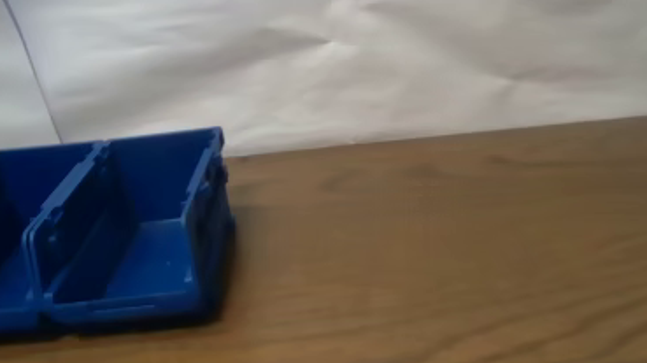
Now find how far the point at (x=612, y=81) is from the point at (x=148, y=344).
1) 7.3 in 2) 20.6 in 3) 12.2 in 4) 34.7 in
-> 2
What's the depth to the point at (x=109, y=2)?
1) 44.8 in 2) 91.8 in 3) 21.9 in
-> 3
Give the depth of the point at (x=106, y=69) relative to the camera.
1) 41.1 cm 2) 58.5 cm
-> 2
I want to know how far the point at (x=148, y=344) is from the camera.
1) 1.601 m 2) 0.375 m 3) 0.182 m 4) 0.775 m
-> 2
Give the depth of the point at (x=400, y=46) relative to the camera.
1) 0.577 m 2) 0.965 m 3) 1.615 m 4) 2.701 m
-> 1
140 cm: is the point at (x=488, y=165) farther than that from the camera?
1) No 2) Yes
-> 1
